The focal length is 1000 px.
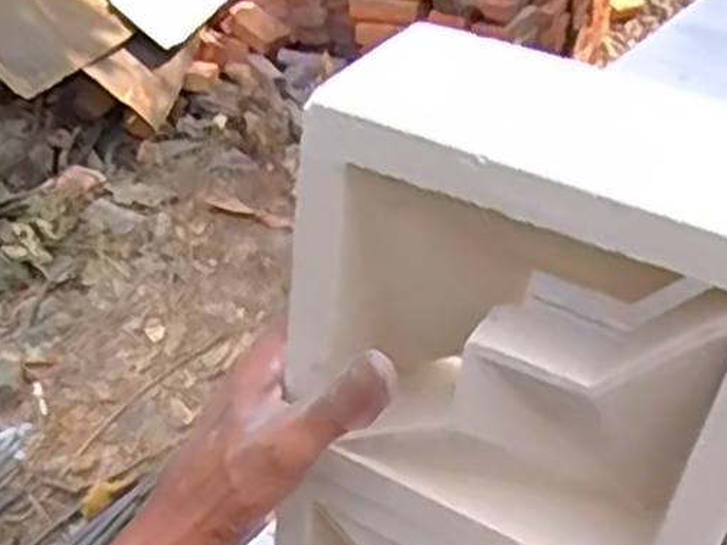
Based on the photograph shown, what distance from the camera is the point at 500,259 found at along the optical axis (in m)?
0.466

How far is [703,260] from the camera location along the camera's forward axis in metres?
0.336

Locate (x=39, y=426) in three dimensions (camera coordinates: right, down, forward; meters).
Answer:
(-0.411, 0.196, 1.237)

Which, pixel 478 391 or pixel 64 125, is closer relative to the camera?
pixel 478 391

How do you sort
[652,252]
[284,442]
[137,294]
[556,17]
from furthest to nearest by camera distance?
[556,17] > [137,294] > [284,442] > [652,252]

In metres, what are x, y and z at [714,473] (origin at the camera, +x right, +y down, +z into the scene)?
(0.126, 0.073, 0.374)

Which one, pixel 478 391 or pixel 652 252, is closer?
pixel 652 252

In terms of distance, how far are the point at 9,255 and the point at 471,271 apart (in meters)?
1.131

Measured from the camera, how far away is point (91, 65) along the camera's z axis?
1572mm

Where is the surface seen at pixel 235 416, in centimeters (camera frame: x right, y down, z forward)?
(-5.8, 6.5, 44.4)

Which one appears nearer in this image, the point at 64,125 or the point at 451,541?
the point at 451,541

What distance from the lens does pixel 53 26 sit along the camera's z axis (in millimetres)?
1552

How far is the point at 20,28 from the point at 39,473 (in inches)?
28.07

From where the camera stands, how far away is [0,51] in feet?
4.839

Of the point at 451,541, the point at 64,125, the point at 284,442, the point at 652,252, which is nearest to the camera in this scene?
the point at 652,252

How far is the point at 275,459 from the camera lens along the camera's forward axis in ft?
1.373

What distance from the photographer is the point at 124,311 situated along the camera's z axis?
4.613 feet

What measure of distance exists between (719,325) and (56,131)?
57.99 inches

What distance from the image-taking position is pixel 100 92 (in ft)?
5.472

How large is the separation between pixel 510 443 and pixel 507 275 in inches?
3.22

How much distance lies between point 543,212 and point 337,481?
0.193m

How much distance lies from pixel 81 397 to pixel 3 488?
0.180 m

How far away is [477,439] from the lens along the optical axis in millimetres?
437
